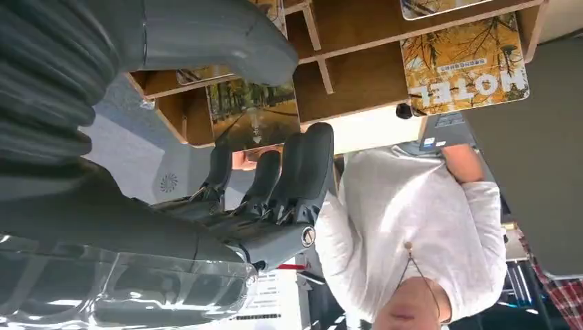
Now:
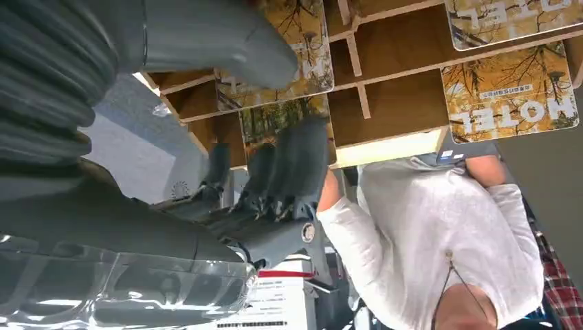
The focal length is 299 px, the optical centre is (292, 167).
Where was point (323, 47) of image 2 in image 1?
[278, 19]
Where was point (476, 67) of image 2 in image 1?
[434, 41]
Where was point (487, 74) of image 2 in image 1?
[445, 48]
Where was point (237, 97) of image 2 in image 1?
[196, 69]
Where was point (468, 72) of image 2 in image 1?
[426, 46]
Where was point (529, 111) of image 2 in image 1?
[484, 84]
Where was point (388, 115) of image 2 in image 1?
[350, 90]
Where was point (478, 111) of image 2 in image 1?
[435, 85]
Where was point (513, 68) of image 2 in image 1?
[469, 42]
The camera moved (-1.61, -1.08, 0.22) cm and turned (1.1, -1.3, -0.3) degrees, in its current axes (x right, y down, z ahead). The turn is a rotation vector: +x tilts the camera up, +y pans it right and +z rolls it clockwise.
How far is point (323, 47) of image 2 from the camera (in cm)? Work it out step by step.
In image 1: (278, 19)
Lens distortion: small
Without the rotation = (278, 19) rotated by (-1.1, 1.3, 0.3) degrees = (286, 26)
Parallax in x = 286 − 323 = -37 px
Pixels from centre = 286 − 292 = -6 px
Depth = (focal length × move right − pixels from centre × move ahead) ÷ parallax = (299 × (-1.61) − (-6) × 0.22) ÷ (-37) = (-481.39 − (-1.32)) ÷ (-37) = -480.07 ÷ (-37) = 13.0 cm
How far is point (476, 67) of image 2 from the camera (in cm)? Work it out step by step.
In image 1: (434, 41)
Lens distortion: small
Without the rotation = (434, 41) rotated by (-1.1, 1.3, 0.3) degrees = (442, 47)
Parallax in x = 442 − 476 = -34 px
Pixels from centre = 442 − 292 = 150 px
Depth = (focal length × move right − pixels from centre × move ahead) ÷ parallax = (299 × (-1.61) − 150 × 0.22) ÷ (-34) = (-481.39 − 33) ÷ (-34) = -514.39 ÷ (-34) = 15.1 cm
